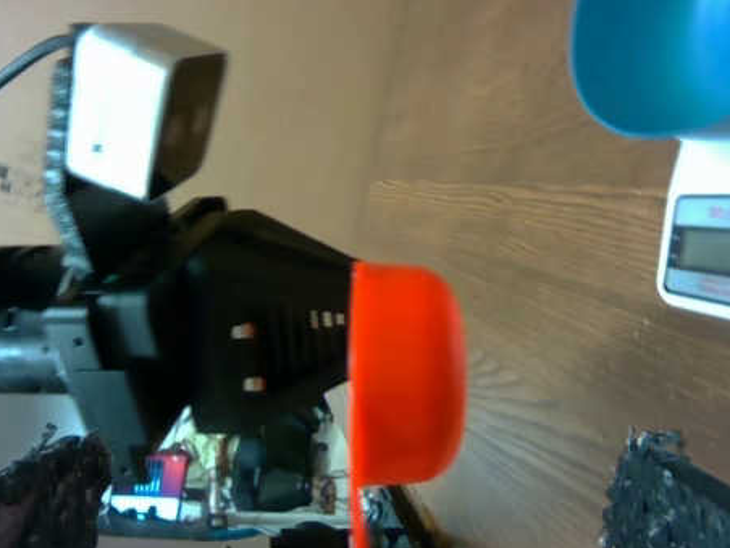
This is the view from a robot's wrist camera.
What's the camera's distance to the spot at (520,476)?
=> approximately 16.4 inches
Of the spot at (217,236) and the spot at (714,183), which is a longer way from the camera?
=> the spot at (714,183)
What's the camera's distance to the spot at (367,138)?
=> approximately 38.1 inches
